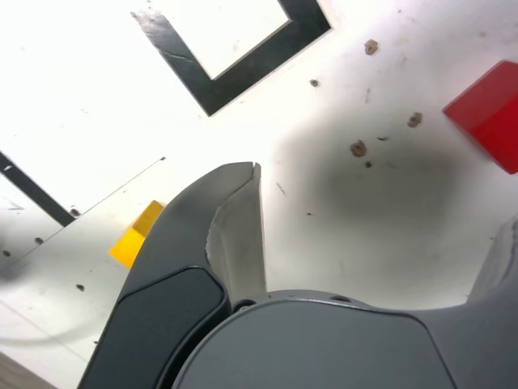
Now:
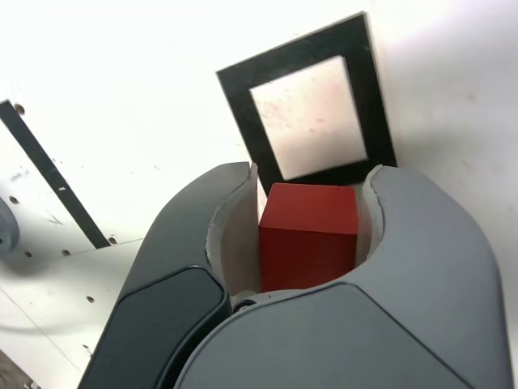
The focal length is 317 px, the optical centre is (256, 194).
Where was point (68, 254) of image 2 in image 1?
[41, 241]
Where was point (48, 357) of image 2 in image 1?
[68, 365]
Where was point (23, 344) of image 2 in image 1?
[41, 356]
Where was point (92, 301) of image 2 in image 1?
[83, 288]
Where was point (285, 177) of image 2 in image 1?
[216, 76]
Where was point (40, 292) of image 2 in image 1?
[33, 293]
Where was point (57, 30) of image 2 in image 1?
out of view
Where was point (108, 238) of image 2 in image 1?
[70, 211]
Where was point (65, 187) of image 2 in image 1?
[10, 165]
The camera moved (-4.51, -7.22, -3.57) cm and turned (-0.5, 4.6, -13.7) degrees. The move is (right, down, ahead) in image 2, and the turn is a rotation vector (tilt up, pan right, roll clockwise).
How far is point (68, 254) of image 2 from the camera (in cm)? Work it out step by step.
Match in image 1: (41, 241)
Lens distortion: small
Without the rotation = (41, 241) rotated by (0.5, -4.6, 13.7) degrees = (-3, 182)
Disparity in y = 182 - 254 = -72 px
Pixels from centre = 182 - 194 = -12 px
Depth = (focal length × move down - pixels from centre × move ahead) / disparity = (317 × (-7.22) - (-12) × (-3.57)) / (-72) = (-2288.74 - 42.84) / (-72) = -2331.58 / (-72) = 32.4 cm
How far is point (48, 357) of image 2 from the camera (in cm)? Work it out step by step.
Match in image 1: (68, 365)
Lens distortion: small
Without the rotation = (68, 365) rotated by (0.5, -4.6, 13.7) degrees = (-5, 316)
Disparity in x = -5 - 48 = -53 px
Pixels from centre = -5 - 256 = -261 px
Depth = (focal length × move right - pixels from centre × move ahead) / disparity = (317 × (-4.51) - (-261) × (-3.57)) / (-53) = (-1429.67 - 931.77) / (-53) = -2361.44 / (-53) = 44.6 cm
